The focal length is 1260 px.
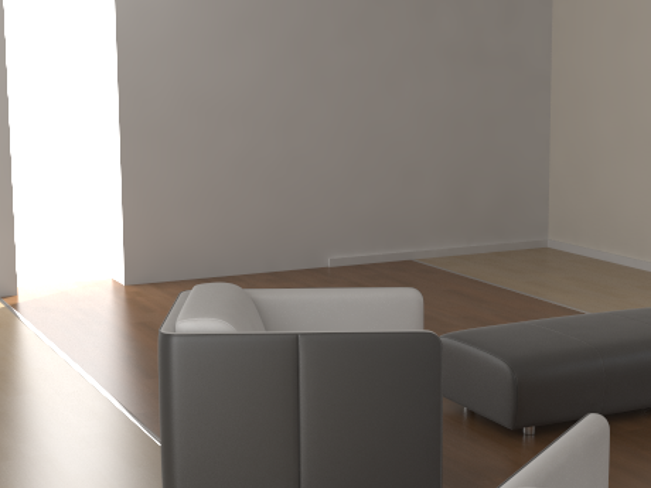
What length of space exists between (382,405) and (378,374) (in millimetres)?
104

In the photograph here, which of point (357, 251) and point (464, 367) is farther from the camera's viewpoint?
point (357, 251)

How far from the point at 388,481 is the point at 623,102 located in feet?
17.8

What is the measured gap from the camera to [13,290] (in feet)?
26.4

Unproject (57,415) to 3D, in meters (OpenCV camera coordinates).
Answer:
(-1.15, 0.74, 5.42)

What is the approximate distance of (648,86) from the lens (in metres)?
8.57

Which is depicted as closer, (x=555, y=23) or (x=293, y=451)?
(x=293, y=451)

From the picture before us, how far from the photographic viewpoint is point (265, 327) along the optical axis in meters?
4.70

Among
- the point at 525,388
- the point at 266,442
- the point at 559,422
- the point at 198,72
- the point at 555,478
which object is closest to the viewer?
the point at 555,478

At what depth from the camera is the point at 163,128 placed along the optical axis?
8.32m

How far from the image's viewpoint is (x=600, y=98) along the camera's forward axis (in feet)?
29.7

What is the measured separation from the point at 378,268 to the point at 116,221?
73.6 inches

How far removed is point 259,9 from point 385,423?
16.4 ft

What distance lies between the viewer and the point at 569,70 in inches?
368

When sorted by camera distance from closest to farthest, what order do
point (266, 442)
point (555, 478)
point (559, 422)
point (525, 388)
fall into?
point (555, 478)
point (266, 442)
point (525, 388)
point (559, 422)

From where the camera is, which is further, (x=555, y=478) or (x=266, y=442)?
(x=266, y=442)

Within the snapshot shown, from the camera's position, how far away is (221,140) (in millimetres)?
8504

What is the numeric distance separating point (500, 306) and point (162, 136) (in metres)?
2.51

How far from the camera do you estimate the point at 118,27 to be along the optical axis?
26.6ft

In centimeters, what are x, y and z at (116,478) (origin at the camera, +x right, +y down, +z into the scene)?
(-76, 86, 461)

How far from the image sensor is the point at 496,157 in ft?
31.1

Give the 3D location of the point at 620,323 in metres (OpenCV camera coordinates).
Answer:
(1.29, 0.35, 5.48)

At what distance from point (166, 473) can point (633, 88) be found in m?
5.65
